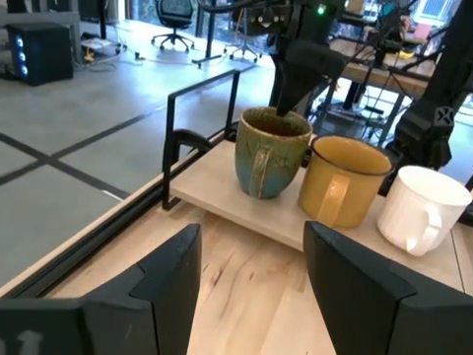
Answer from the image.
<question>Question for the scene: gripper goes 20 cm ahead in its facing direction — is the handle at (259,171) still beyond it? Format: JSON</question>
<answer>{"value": true}</answer>
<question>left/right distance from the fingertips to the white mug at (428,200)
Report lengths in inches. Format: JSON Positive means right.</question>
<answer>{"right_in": 9.0}</answer>
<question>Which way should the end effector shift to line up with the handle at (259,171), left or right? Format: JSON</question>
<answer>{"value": "right"}</answer>
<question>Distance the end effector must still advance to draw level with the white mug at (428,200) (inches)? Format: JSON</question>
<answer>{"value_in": 9.5}</answer>
